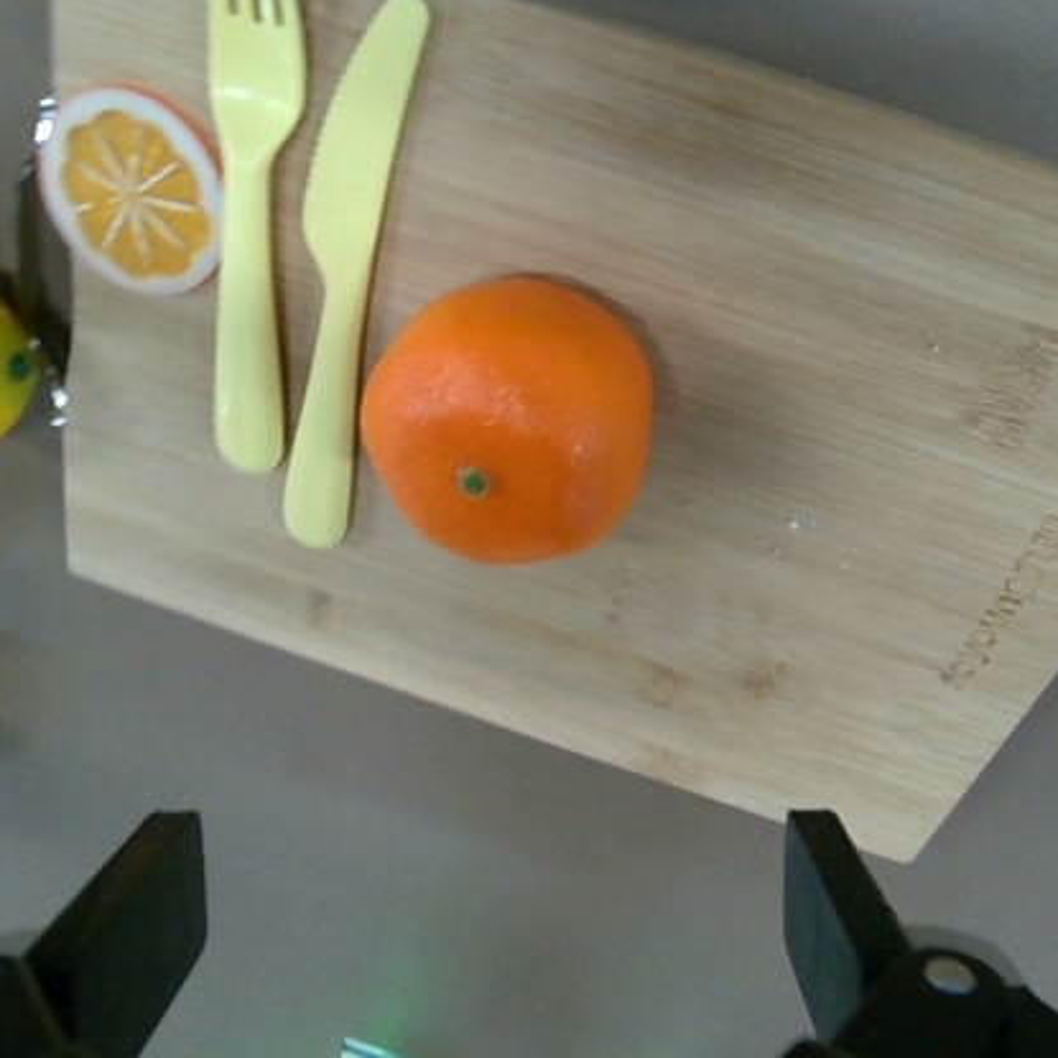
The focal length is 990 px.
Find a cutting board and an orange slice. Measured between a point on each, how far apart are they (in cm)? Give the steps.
Cutting board: at (954, 368), depth: about 26.3 cm
Orange slice: at (123, 164), depth: about 27.6 cm
Gap across the image: about 23.5 cm
Depth gap = 27.6 - 26.3 = 1.3 cm
Distance = sqrt(gap across the image^2 + depth gap^2) = sqrt(23.5^2 + 1.3^2) = 23.5 cm
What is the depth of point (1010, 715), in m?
0.318
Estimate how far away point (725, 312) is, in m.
0.268
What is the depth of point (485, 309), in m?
0.244
